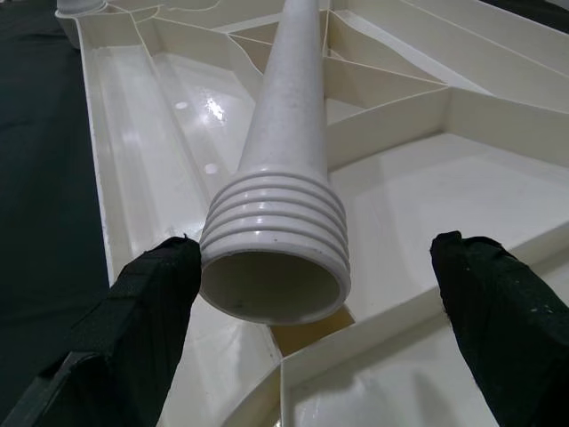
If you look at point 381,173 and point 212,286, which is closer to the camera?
point 212,286

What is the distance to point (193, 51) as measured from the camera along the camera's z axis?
33.6 cm

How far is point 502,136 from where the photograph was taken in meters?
0.24

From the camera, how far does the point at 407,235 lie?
201mm

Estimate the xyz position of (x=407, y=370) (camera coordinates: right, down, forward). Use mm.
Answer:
(50, 67, 150)

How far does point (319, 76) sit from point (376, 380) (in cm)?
13.9

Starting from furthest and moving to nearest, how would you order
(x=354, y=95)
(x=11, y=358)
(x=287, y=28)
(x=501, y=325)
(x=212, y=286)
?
(x=354, y=95)
(x=287, y=28)
(x=11, y=358)
(x=212, y=286)
(x=501, y=325)

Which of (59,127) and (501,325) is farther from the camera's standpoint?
(59,127)

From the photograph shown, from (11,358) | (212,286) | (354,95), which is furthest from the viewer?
(354,95)

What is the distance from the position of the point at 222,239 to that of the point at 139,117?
22.7 cm

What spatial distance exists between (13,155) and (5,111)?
71 mm

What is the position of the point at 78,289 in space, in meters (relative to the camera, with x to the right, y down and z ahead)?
(-0.110, 0.042, 0.189)

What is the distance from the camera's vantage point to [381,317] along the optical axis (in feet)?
0.45

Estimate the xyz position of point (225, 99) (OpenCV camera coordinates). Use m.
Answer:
(-0.052, -0.092, 0.298)

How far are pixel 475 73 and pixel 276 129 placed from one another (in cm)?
24.6

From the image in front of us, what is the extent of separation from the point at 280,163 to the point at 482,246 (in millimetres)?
60

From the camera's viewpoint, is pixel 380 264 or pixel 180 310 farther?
pixel 380 264

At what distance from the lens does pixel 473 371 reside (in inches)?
3.26

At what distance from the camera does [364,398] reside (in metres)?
0.14

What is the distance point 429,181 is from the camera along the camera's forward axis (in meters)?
0.23

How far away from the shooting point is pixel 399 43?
35.4cm

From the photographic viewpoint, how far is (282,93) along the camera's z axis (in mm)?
150

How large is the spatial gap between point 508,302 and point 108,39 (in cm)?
42.7
